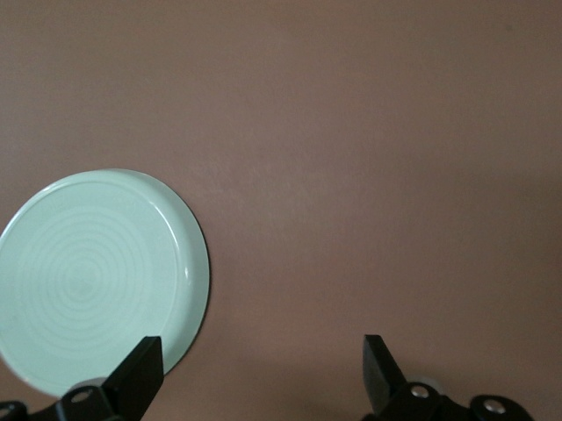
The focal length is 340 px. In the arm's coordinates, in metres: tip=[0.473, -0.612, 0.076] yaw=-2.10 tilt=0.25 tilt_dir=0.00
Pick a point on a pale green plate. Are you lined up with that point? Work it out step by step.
Pale green plate: at (104, 260)
Going straight down, the gripper lands at: (284, 315)
Error right in the image ~ -0.131 m
Error up in the image ~ 0.042 m
Image right, in the arm's axes = (cos(yaw), sin(yaw)) = (cos(-2.10), sin(-2.10)) = (-0.505, -0.863)
Image up, in the arm's axes = (-sin(yaw), cos(yaw)) = (0.863, -0.505)
Move = error right * image right + error up * image up = -0.131 * (-0.505, -0.863) + 0.042 * (0.863, -0.505) = (0.102, 0.092) m
Goal = tip + move = (0.473, -0.612) + (0.102, 0.092) = (0.575, -0.520) m
Length of the move = sqrt(0.102**2 + 0.092**2) = 0.137 m
Lined up (within 0.02 m)? 0.137 >= 0.02, so no
